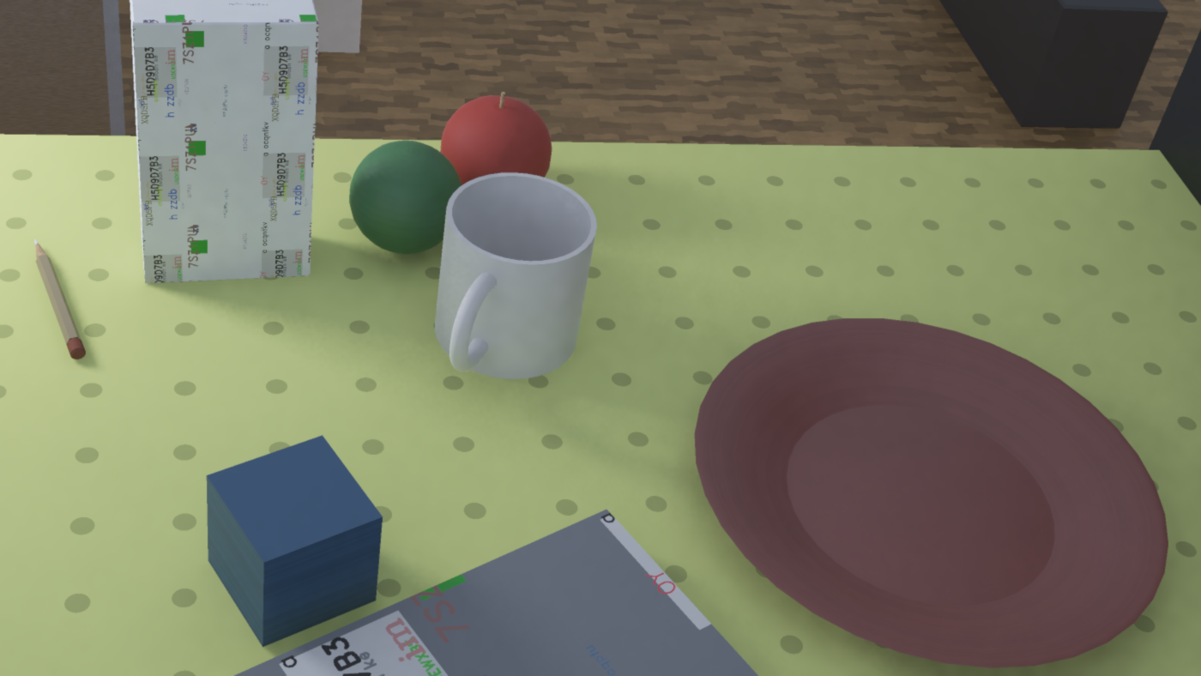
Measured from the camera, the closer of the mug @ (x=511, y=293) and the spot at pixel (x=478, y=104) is the mug @ (x=511, y=293).
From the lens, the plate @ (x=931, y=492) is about 88.7 cm away.
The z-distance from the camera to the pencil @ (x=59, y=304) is 89.6 cm.
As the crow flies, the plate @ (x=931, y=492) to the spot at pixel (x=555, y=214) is 25.9 cm.
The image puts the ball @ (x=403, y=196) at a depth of 93.8 cm.
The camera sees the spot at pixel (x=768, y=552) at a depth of 81.9 cm.
